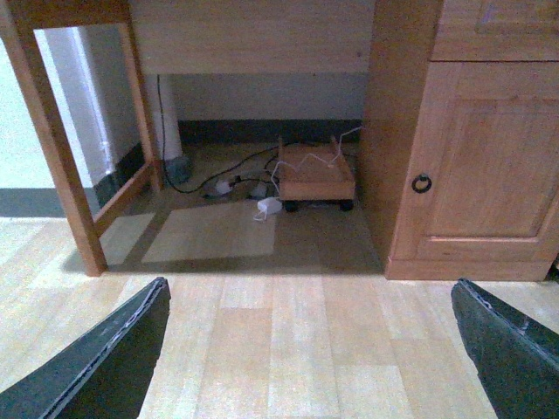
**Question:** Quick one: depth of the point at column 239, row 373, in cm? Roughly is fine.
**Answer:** roughly 68 cm

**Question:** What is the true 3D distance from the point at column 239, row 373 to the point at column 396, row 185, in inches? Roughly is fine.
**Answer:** roughly 22 in

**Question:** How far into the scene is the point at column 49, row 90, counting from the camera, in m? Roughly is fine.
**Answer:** roughly 0.70 m

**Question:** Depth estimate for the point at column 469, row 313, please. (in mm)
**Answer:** roughly 92 mm

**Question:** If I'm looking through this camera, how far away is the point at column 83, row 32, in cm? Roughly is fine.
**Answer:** roughly 99 cm

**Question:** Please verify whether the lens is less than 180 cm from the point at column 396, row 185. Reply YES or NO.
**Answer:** YES

